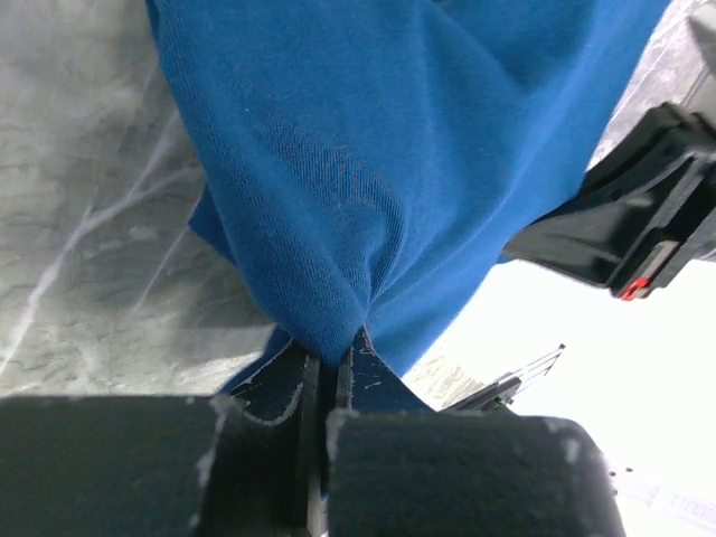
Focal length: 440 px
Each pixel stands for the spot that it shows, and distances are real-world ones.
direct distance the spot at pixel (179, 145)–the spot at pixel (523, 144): 136 millimeters
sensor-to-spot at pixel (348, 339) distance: 114 millimeters
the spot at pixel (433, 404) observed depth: 451 millimeters
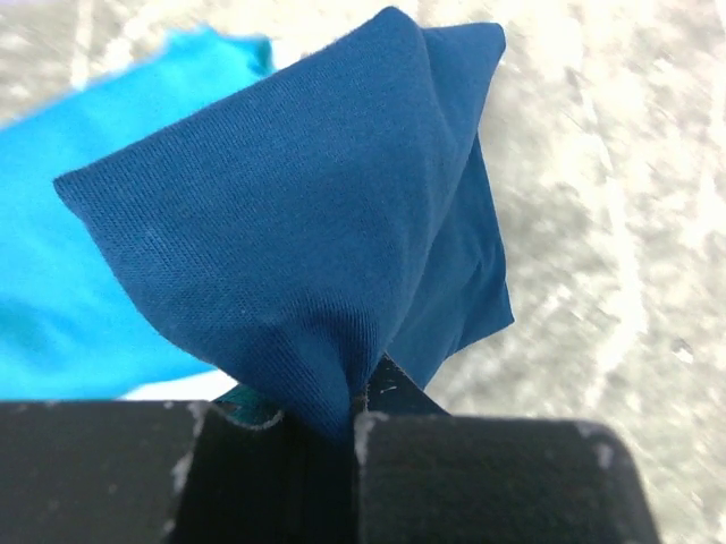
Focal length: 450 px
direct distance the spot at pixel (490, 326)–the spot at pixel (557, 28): 204 millimeters
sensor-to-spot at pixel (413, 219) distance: 117 millimeters
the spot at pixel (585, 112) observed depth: 295 millimeters
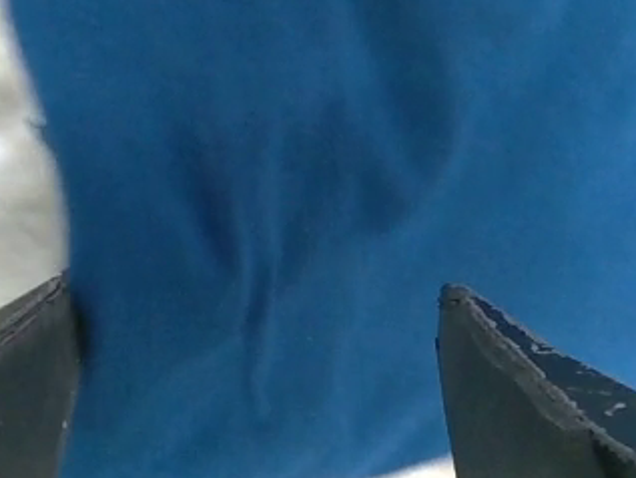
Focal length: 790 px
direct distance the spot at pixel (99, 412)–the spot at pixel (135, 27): 93 millimeters
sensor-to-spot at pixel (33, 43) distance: 177 millimeters
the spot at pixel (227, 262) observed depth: 198 millimeters
